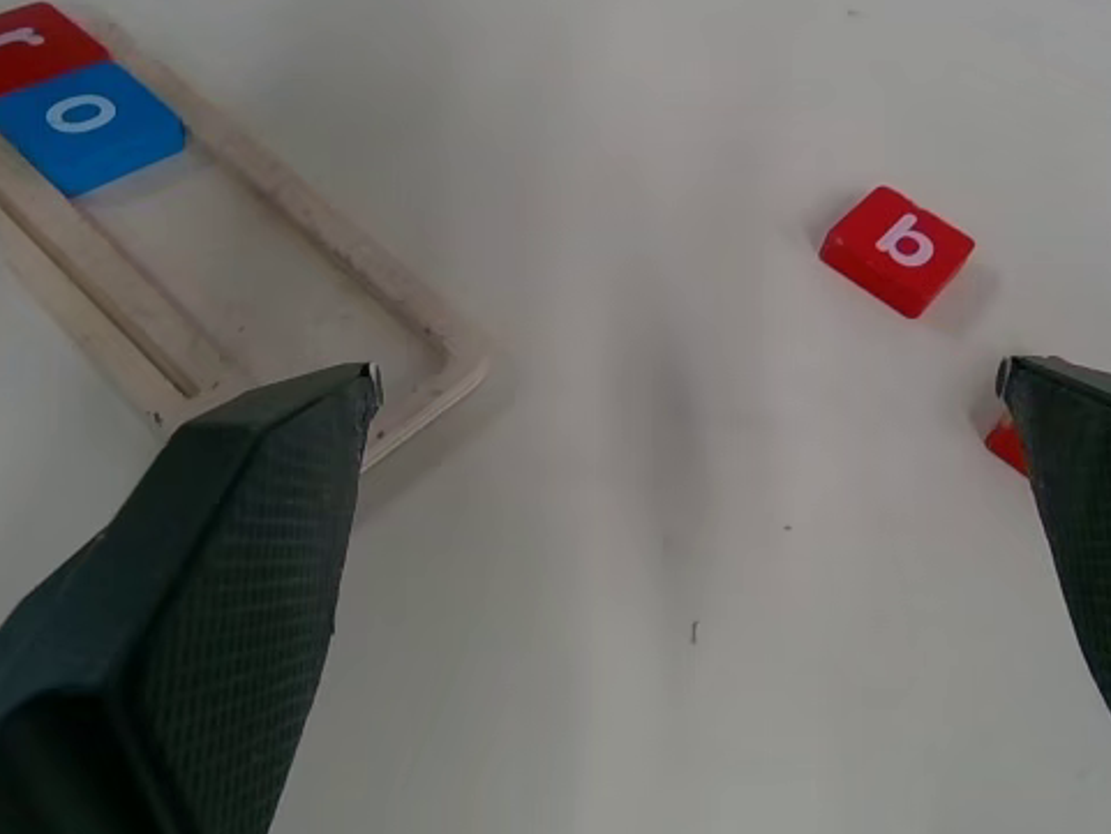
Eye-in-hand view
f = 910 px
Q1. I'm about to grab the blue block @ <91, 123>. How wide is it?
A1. 3.4 centimetres

